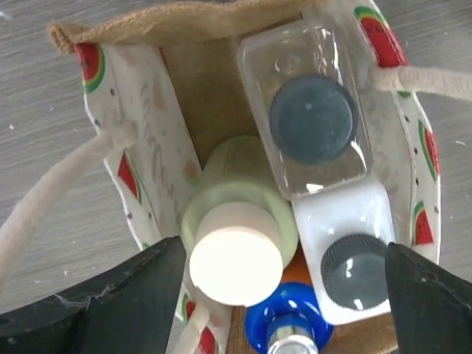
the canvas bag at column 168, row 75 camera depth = 30.4 cm
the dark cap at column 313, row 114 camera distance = 15.6 cm
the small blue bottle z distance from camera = 22.4 cm
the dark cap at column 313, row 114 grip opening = 3.5 cm
